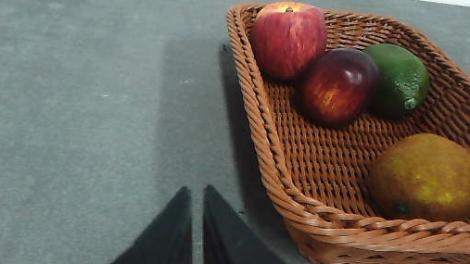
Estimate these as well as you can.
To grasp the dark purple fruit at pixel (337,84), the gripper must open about 0.070 m.
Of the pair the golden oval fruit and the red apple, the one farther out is the red apple.
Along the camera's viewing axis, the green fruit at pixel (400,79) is 0.350 m out.
